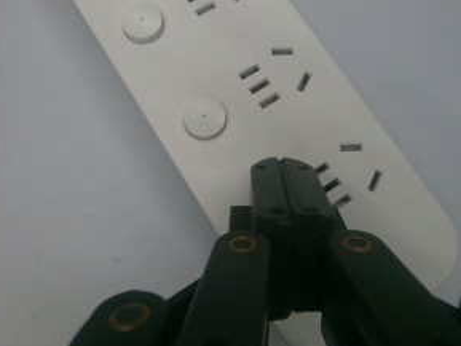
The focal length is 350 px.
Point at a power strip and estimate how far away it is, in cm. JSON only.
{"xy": [248, 98], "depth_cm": 11.8}
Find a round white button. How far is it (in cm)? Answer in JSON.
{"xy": [142, 18], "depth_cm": 12.0}
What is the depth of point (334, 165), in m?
0.115
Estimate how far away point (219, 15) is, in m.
0.124
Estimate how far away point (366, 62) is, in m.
0.159
